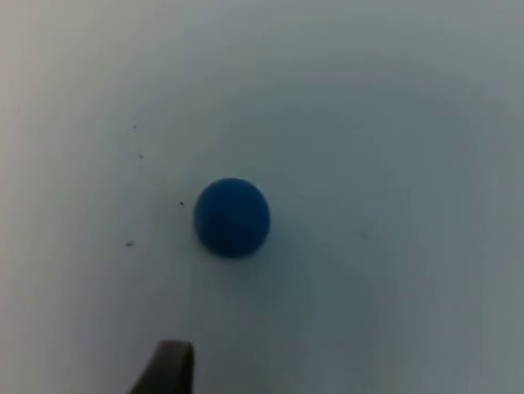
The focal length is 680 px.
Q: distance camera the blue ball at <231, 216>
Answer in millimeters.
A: 401
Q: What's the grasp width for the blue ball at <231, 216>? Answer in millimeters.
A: 45
